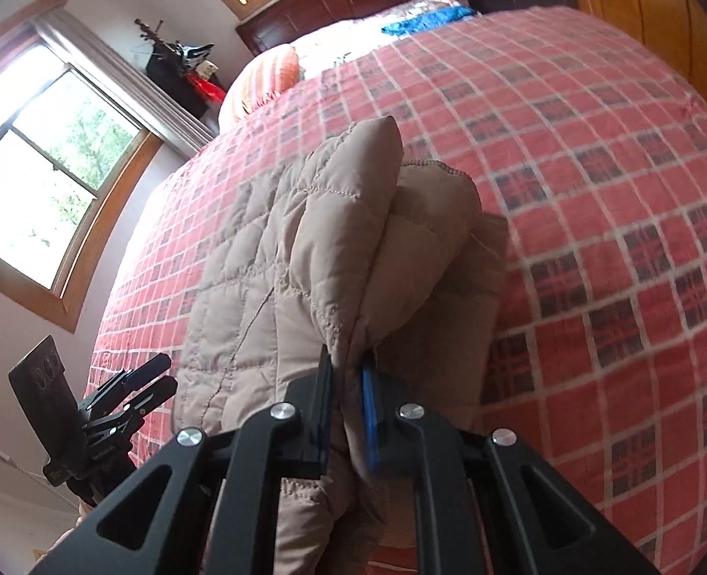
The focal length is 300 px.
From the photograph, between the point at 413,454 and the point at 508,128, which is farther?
the point at 508,128

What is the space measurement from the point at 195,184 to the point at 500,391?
30.80 inches

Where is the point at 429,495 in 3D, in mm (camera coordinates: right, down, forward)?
(17, 46, 53)

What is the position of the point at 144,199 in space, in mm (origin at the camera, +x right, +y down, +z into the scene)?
(-1348, -558, 1527)

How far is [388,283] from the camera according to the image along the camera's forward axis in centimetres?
12.7

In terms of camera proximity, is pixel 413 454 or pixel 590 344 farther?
pixel 590 344

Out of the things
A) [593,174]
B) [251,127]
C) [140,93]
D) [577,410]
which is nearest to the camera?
[577,410]

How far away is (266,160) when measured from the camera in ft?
1.657

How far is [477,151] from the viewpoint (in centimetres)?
28.4

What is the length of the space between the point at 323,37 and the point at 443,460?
2.653 metres

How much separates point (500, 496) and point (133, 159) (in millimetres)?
2255

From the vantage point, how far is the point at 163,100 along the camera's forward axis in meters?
1.536

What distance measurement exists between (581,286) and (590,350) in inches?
2.01

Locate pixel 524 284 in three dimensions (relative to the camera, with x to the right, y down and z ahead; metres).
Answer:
(0.137, -0.002, 0.211)

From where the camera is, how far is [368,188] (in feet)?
0.449

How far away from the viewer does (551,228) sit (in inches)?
8.47

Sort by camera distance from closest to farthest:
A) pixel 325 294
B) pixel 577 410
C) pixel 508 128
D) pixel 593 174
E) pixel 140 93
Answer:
pixel 325 294 < pixel 577 410 < pixel 593 174 < pixel 508 128 < pixel 140 93

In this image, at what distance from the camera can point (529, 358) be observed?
188mm

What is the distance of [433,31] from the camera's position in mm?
481

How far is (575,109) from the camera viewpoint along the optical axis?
23.6 centimetres

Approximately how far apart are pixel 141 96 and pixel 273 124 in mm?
1803

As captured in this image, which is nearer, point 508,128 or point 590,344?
point 590,344

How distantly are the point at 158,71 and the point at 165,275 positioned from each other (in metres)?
2.252
